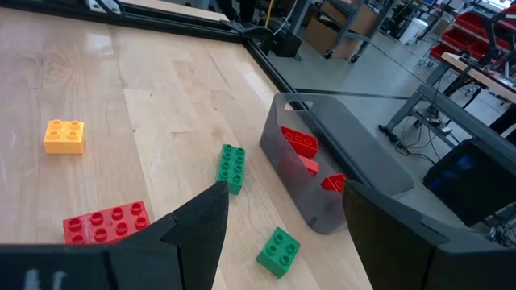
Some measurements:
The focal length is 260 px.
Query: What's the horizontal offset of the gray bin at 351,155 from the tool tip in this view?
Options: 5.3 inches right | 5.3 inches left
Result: 5.3 inches right
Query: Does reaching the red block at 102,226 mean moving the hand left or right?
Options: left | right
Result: left
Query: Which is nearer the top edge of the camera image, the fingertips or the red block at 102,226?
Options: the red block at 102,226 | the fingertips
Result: the fingertips
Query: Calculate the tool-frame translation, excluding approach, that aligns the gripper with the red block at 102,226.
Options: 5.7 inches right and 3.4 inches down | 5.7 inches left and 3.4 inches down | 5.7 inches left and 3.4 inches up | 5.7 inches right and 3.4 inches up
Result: 5.7 inches left and 3.4 inches down
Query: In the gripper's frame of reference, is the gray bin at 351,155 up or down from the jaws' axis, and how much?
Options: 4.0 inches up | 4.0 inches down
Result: 4.0 inches down
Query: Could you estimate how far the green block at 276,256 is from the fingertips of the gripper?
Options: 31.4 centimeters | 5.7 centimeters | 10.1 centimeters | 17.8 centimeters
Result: 17.8 centimeters
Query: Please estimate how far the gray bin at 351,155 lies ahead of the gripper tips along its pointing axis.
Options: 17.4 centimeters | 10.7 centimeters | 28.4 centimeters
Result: 28.4 centimeters
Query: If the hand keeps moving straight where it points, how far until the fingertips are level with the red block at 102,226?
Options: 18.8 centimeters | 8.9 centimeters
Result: 8.9 centimeters
